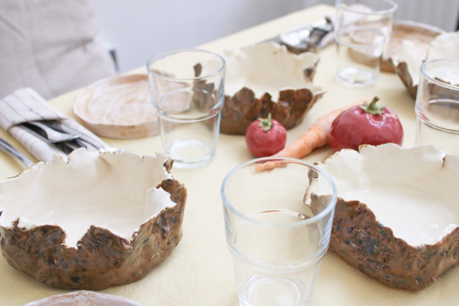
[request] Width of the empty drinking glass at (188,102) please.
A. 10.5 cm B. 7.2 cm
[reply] B. 7.2 cm
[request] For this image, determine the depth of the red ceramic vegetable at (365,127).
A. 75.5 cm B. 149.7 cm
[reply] A. 75.5 cm
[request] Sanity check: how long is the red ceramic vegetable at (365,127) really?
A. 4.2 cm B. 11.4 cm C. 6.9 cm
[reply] C. 6.9 cm
